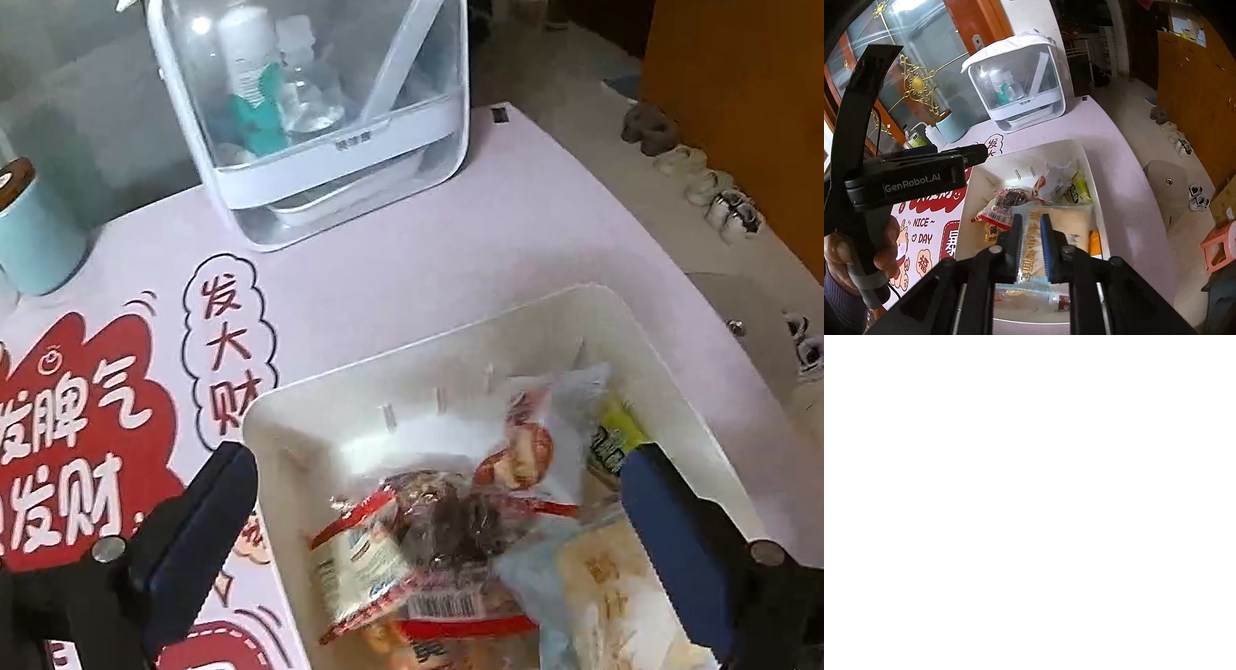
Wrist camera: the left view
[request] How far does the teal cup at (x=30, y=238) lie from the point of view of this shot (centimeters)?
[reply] In camera coordinates, the teal cup at (x=30, y=238) has a depth of 40.7 cm.
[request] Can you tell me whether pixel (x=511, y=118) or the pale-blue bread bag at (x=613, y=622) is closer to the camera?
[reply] Measured from the camera, the closer of pixel (x=511, y=118) and the pale-blue bread bag at (x=613, y=622) is the pale-blue bread bag at (x=613, y=622).
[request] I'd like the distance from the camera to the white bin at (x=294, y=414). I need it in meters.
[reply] Measured from the camera, the white bin at (x=294, y=414) is 0.293 m away.
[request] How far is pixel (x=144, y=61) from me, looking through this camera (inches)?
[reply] The range from the camera to pixel (x=144, y=61) is 16.9 in.
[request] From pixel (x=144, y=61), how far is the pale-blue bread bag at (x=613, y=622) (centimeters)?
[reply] The Euclidean distance from pixel (x=144, y=61) to the pale-blue bread bag at (x=613, y=622) measures 64.0 cm.
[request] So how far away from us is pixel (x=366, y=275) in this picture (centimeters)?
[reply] The depth of pixel (x=366, y=275) is 43.6 cm.
